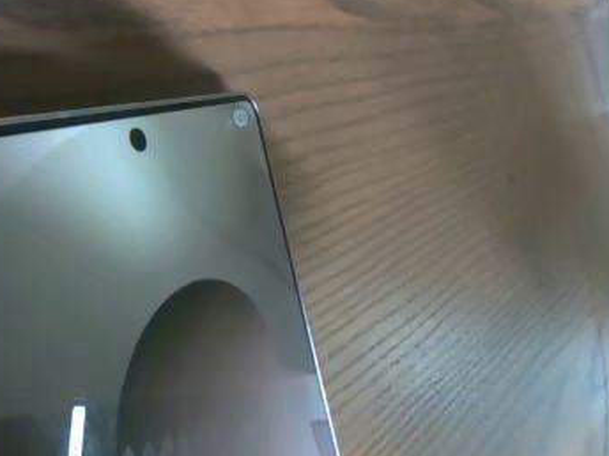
| depth diff the spot at pixel 595,158 - the spot at pixel 91,350 | 24.6 cm. |
| 3D dist the spot at pixel 595,158 to the spot at pixel 316,165 | 26.1 cm. |
| the spot at pixel 123,20 distance from the spot at pixel 229,4 | 2.6 cm. |
| range delta the spot at pixel 316,165 minus the spot at pixel 123,20 | 3.7 cm. |
| Distance (the spot at pixel 91,350, the spot at pixel 369,234) | 8.8 cm. |
